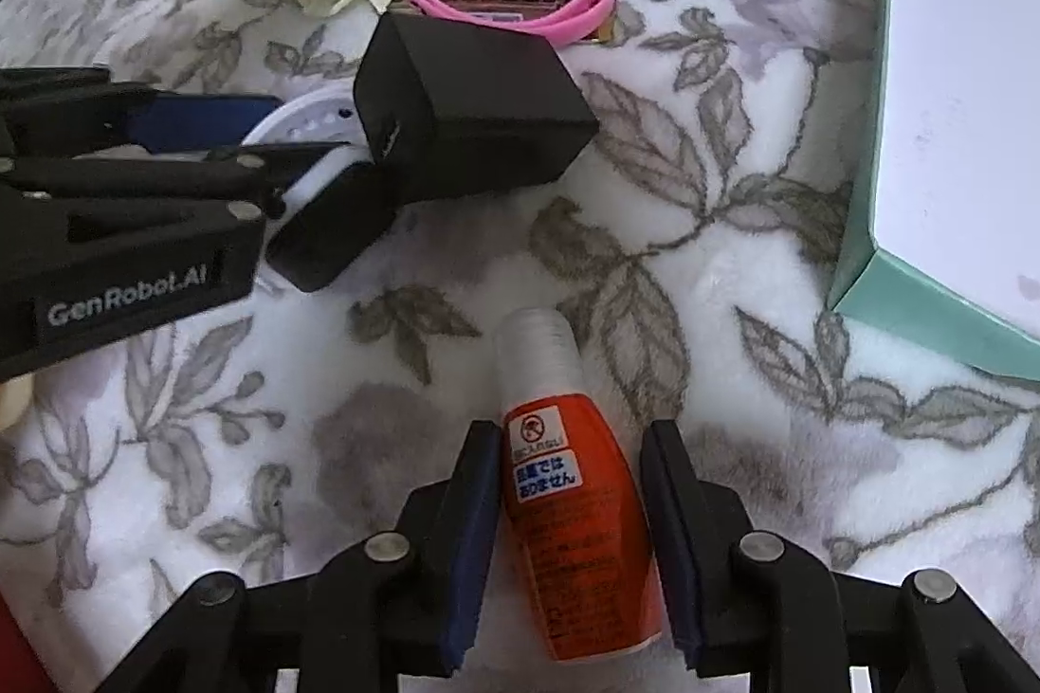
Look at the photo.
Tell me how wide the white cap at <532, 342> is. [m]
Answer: 0.018 metres
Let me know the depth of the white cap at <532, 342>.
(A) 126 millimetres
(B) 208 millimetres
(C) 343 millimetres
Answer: A
